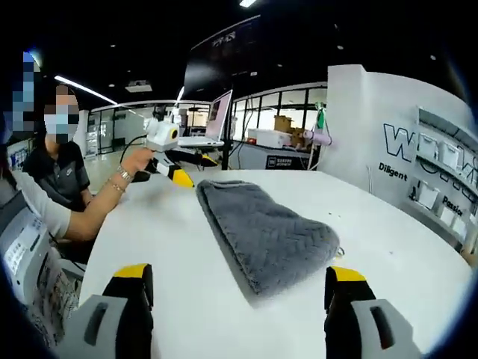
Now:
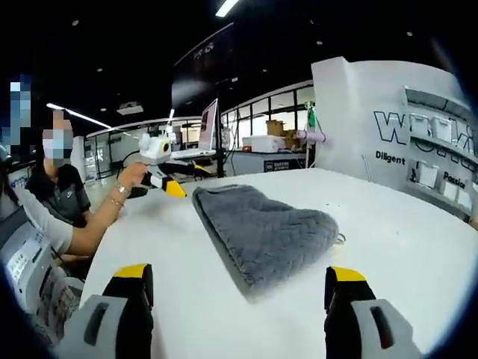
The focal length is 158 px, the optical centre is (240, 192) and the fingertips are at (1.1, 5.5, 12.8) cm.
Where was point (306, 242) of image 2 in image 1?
[311, 255]
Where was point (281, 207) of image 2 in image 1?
[286, 213]
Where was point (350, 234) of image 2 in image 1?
[349, 247]
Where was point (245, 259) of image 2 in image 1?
[253, 268]
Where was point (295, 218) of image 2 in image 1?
[301, 228]
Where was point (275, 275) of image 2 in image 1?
[280, 285]
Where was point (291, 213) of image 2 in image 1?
[297, 222]
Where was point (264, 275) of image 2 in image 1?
[270, 285]
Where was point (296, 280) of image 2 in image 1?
[299, 291]
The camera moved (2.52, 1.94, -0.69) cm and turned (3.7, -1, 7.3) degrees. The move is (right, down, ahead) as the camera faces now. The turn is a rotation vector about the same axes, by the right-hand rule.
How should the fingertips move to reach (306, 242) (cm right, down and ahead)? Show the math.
Match in image 1: (311, 255)
Lens distortion: too large to triangulate
Depth by eye ≈ 19.6 cm
Right of the camera ≈ 9.2 cm
Down from the camera ≈ 6.9 cm
From the fingertips = (right, down, depth) - fingertips = (9.2, 6.9, 19.6) - (1.1, 5.5, 12.8) = (8.1, 1.4, 6.8) cm
Between the fingers? no
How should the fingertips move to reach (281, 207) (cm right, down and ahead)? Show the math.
Match in image 1: (286, 213)
Lens distortion: too large to triangulate
Depth by eye ≈ 32.6 cm
Right of the camera ≈ 8.7 cm
Down from the camera ≈ 3.1 cm
From the fingertips = (right, down, depth) - fingertips = (8.7, 3.1, 32.6) - (1.1, 5.5, 12.8) = (7.6, -2.4, 19.8) cm
Between the fingers? no
